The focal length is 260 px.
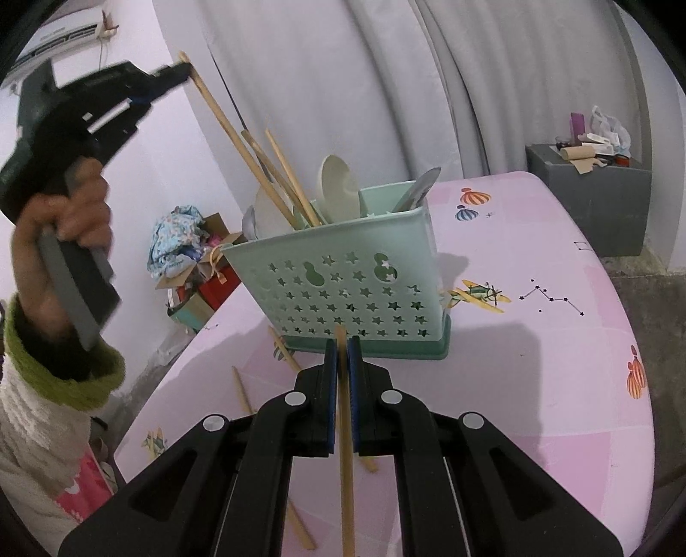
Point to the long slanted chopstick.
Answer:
(232,133)

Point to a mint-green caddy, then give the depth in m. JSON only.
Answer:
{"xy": [343, 279], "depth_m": 0.192}

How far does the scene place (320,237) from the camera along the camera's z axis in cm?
17.3

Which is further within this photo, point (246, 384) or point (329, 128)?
point (329, 128)

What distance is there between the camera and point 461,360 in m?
0.203

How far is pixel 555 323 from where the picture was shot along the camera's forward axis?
18.2 centimetres

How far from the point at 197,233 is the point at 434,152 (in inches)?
47.49

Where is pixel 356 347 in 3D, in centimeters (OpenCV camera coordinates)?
(0.7, 2.7, 10.9)

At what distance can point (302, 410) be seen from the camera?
74 millimetres

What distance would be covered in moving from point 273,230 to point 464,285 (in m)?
0.214

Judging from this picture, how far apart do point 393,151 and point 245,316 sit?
85.8 cm

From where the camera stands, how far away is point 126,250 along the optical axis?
1.119 meters

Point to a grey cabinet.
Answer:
[592, 202]

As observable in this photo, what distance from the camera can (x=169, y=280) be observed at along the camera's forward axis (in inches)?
45.50

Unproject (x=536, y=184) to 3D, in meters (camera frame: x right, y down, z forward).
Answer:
(0.387, -0.197, 0.389)

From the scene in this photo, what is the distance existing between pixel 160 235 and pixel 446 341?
4.728 feet

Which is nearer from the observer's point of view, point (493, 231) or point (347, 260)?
point (347, 260)

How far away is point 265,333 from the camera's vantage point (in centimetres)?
33.3

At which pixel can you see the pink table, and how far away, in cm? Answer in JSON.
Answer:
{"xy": [536, 343], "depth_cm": 18.0}

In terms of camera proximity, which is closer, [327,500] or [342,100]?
[327,500]

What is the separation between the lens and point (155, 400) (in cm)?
28.8
